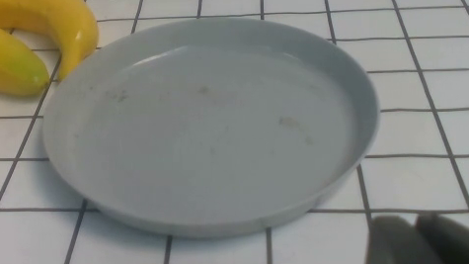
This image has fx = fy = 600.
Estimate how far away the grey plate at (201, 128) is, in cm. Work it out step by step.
Real span ~ 18.4 cm
Opposite edges: (43, 128), (376, 128)
Apparent span = 376 - 43 = 333 px
Depth = focal length * real span / apparent span = 600 * 18.4 / 333 = 33.2 cm
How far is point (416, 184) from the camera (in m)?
0.308
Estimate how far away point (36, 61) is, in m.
0.382
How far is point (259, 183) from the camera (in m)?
0.315
